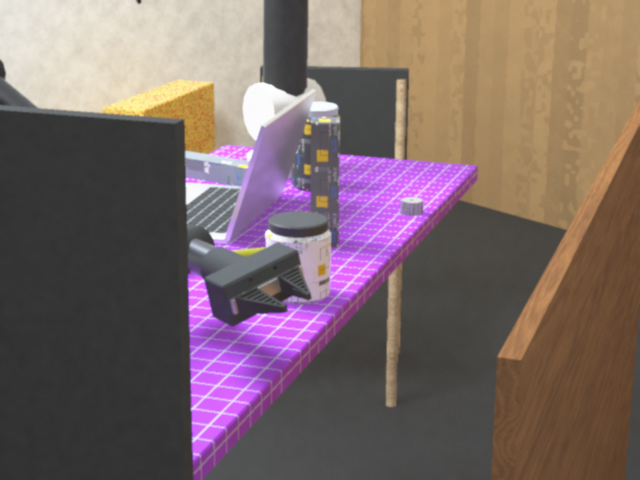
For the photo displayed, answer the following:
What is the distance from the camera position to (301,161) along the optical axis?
2224mm

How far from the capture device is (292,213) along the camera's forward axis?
1708 mm

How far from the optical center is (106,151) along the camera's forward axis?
1130 millimetres

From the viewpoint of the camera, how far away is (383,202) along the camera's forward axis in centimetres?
217.3

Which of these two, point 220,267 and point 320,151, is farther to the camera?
point 320,151

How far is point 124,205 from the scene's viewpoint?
3.737 ft

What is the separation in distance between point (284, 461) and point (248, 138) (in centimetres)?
259.2

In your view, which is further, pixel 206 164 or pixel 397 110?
pixel 397 110

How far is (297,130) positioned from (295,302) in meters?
0.513

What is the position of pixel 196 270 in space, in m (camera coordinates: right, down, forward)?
(-0.149, 0.037, 1.544)

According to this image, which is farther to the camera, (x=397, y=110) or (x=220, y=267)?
(x=397, y=110)

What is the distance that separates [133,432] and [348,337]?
2747 mm

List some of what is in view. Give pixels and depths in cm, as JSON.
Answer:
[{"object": "gear", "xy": [411, 206], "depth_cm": 208.7}]

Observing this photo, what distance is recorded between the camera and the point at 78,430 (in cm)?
122.3

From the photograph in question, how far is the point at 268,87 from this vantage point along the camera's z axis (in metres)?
2.294

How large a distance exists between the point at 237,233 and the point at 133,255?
0.818m

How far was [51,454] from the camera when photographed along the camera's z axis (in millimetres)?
1241

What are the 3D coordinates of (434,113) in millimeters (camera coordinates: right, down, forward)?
(495, -547, 5530)
